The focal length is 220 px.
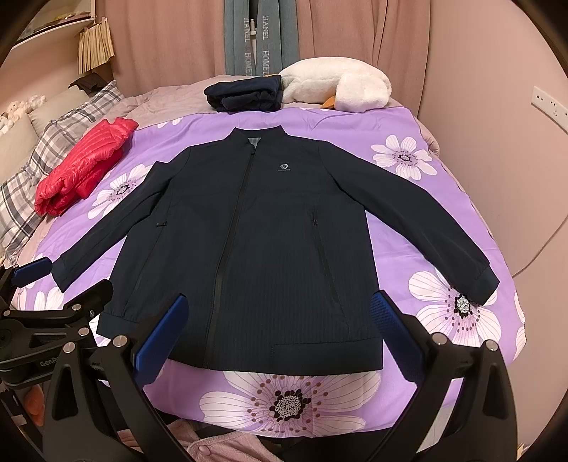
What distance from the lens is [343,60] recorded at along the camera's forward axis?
66.7 centimetres

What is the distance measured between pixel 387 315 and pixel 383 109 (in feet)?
2.939

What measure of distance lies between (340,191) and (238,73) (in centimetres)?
123.9

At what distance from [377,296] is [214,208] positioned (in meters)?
0.397

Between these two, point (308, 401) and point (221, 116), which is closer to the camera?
point (308, 401)

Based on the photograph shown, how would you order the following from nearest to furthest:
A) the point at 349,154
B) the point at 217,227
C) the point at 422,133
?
the point at 217,227
the point at 349,154
the point at 422,133

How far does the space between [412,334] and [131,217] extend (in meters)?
0.562

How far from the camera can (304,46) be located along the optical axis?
99.3cm

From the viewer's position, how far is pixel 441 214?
1.246 ft

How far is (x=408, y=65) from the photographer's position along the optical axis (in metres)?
0.947

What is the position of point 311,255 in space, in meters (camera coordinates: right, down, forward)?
(0.047, 0.038, 0.352)

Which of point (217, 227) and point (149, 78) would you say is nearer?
point (217, 227)

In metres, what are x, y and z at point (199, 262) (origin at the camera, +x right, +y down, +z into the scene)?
(-0.142, 0.051, 0.355)

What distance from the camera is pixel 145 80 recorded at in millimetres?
1099

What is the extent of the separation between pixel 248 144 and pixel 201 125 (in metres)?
0.262

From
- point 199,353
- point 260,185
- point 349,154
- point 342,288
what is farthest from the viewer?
point 349,154

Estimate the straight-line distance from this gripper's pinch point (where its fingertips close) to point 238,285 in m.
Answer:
0.214

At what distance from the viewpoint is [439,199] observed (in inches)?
18.33

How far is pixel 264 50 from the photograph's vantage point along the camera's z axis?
3.409ft

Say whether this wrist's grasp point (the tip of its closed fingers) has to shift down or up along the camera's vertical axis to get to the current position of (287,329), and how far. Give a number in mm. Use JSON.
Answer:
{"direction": "down", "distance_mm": 98}

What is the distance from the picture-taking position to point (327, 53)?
3.335ft

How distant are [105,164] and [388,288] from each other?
99.1 centimetres

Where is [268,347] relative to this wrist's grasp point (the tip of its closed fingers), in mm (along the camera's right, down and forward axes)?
(-20, 119, 136)

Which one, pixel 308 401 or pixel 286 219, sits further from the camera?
pixel 286 219

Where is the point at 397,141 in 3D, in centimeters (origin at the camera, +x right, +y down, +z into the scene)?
(41.9, -32.7, 66.4)

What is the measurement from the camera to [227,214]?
1.396 feet

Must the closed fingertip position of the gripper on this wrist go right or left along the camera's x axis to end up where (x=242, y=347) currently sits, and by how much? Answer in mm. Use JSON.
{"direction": "left", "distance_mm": 55}
